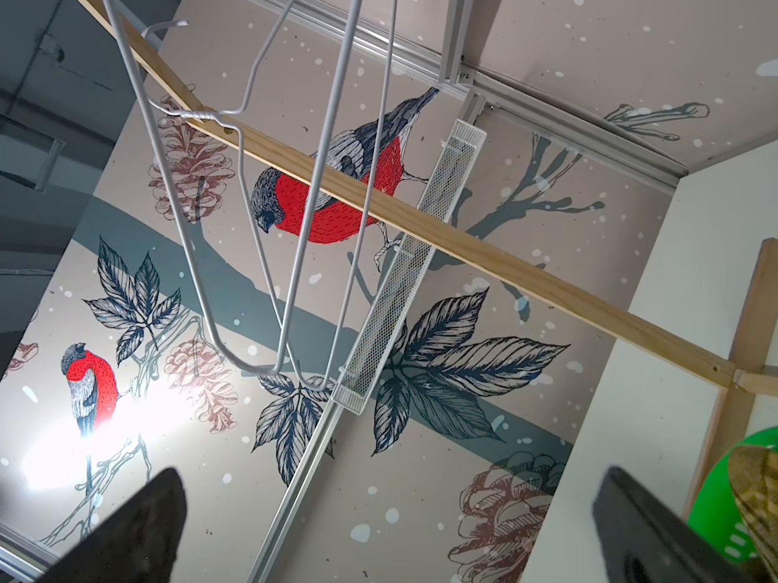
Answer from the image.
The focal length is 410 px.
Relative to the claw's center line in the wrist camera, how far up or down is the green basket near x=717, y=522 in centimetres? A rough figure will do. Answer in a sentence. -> In the end effector's frame, the green basket near x=717, y=522's up/down displacement from the approach line is 17 cm down.
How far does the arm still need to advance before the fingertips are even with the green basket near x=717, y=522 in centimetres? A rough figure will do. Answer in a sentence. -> The approach depth from the fingertips to the green basket near x=717, y=522 is about 10 cm.
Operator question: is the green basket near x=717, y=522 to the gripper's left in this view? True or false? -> false
